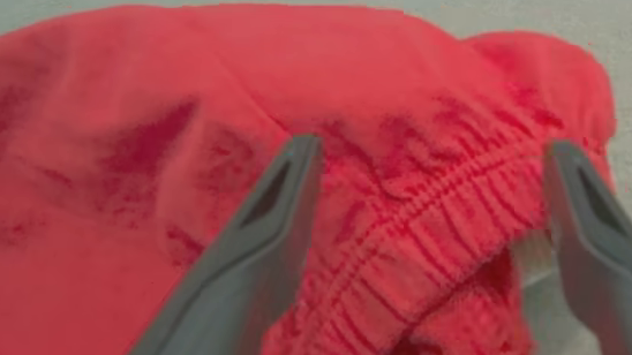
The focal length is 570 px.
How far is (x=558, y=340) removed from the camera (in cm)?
15.6

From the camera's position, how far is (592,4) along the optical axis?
30.6 centimetres

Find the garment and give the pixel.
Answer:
(47, 174)

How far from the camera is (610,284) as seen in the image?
0.072 metres

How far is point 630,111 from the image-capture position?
0.219 meters

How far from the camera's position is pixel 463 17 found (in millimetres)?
303

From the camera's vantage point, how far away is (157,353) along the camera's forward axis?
72 millimetres

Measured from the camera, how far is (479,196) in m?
0.112

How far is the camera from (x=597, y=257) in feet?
0.244
